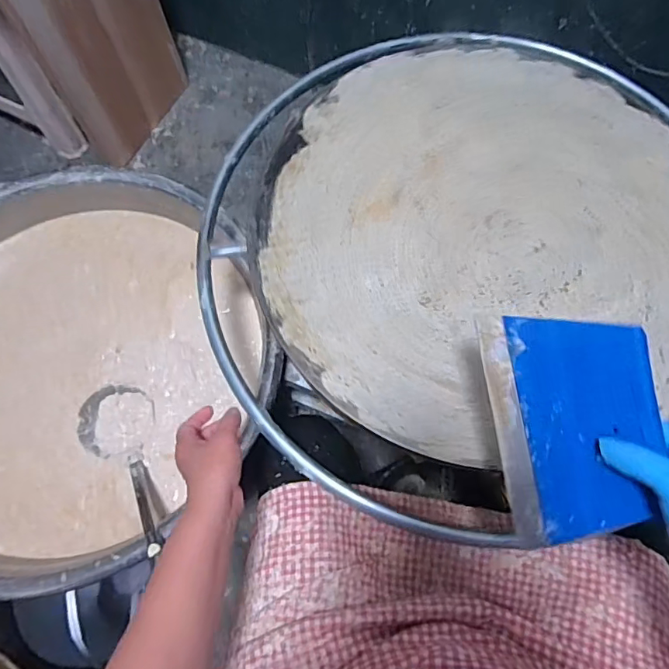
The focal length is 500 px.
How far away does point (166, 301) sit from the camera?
81.5cm

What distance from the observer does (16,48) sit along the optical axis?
3.410 ft

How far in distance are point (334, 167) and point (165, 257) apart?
356mm

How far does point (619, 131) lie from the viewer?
639 millimetres

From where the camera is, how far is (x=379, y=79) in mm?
670

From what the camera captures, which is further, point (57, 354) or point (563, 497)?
point (57, 354)

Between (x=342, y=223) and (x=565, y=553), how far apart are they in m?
0.459

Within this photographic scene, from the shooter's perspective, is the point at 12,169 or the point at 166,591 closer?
the point at 166,591

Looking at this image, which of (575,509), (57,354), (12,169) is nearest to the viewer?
(575,509)

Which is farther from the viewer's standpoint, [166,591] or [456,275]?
[456,275]

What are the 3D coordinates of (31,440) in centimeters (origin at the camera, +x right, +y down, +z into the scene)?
(-43.2, 15.1, 75.8)

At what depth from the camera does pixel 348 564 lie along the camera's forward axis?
1.822ft

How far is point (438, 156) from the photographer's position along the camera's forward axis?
24.94 inches

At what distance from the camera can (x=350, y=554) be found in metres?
0.569

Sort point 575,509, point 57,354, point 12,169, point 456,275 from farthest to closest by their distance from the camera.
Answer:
point 12,169, point 57,354, point 456,275, point 575,509

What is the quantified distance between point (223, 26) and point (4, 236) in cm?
89.1

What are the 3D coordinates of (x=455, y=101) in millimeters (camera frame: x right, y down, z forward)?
(165, -316, 662)

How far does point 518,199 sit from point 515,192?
0.033ft

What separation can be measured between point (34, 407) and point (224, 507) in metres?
0.460

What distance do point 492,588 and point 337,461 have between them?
229 millimetres

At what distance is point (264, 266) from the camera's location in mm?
584

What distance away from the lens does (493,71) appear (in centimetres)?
67.9

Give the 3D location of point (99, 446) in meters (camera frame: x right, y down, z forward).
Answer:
(-0.336, 0.160, 0.755)
